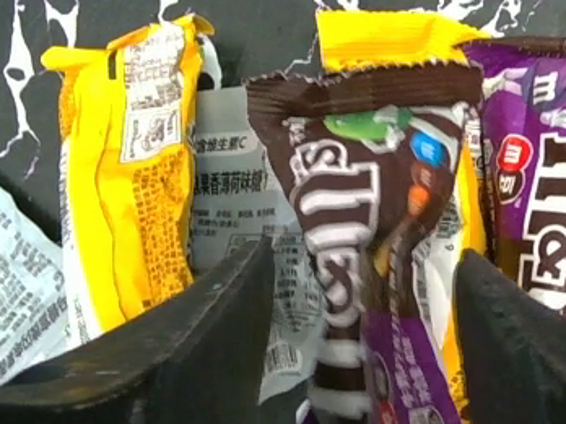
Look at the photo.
the brown-and-purple crinkly candy packet seen at <379, 160> depth (from camera) (cm) = 15
